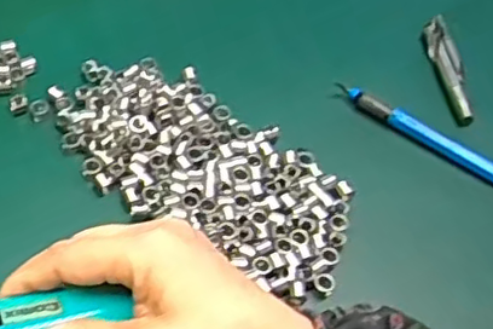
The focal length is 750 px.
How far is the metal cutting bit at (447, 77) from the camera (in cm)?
47.8
